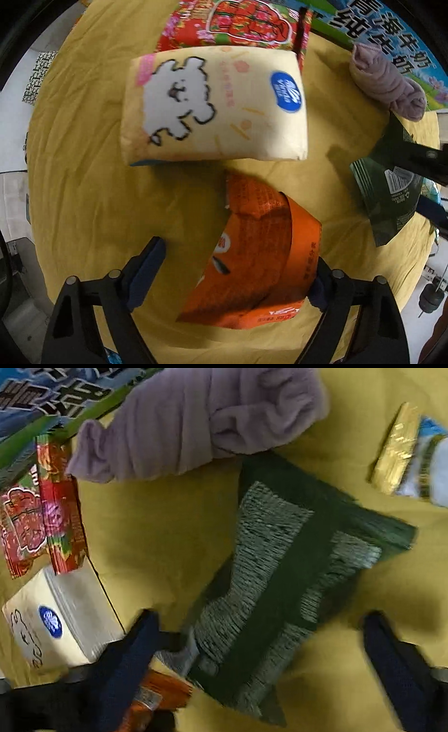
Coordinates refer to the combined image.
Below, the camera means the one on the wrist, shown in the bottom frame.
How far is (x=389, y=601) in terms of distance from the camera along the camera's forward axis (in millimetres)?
134

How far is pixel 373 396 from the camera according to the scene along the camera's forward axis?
4.69 inches

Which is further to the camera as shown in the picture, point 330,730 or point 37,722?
point 330,730

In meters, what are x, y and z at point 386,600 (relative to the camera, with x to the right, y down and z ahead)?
(0.081, 0.027, 0.134)

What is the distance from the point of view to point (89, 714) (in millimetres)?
68

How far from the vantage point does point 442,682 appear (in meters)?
0.063

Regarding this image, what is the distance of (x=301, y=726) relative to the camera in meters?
0.163

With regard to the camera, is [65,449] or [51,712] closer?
[51,712]

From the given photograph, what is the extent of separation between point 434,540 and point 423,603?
0.110 ft

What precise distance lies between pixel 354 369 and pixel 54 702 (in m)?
0.180

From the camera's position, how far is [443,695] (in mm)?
56

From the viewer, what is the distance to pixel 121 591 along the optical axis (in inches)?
6.92

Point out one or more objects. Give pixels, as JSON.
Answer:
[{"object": "tissue pack", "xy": [53, 616]}, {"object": "orange packet", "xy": [146, 709]}, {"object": "purple cloth", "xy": [224, 408]}, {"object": "green packet", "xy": [287, 571]}]

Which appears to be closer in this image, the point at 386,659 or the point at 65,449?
the point at 386,659

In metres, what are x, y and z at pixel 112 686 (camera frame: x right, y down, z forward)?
(-0.034, 0.040, 0.079)

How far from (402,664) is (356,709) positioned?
99 millimetres

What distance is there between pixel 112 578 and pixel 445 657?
201 millimetres

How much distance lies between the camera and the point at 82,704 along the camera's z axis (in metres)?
0.071
